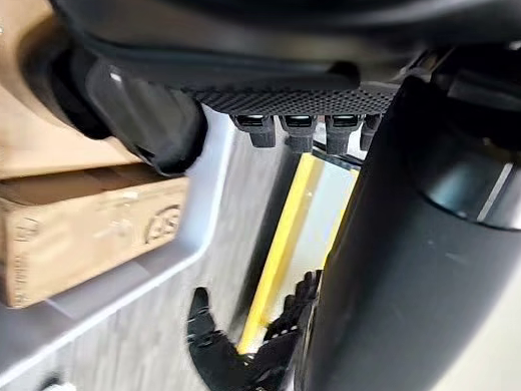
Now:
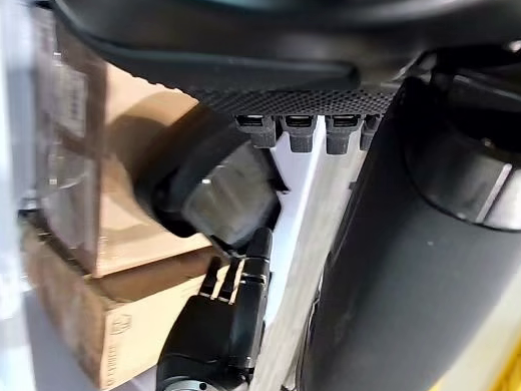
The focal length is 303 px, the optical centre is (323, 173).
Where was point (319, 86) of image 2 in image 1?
on the gripper
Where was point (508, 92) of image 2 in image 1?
on the gripper
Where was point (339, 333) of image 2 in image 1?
on the gripper
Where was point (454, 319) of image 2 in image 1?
on the gripper
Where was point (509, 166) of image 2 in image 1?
on the gripper
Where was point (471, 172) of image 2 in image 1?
on the gripper
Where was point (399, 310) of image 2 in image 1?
on the gripper
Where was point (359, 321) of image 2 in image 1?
on the gripper
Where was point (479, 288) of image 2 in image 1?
on the gripper
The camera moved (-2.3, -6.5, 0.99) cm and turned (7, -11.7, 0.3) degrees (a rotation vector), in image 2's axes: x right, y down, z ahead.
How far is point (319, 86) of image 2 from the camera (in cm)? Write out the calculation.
Match in image 1: it moves with the camera, so can't triangulate
Estimated depth ≈ 6.1 cm
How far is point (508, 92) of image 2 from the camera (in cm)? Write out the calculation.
Match in image 1: it moves with the camera, so can't triangulate
Estimated depth ≈ 4.9 cm
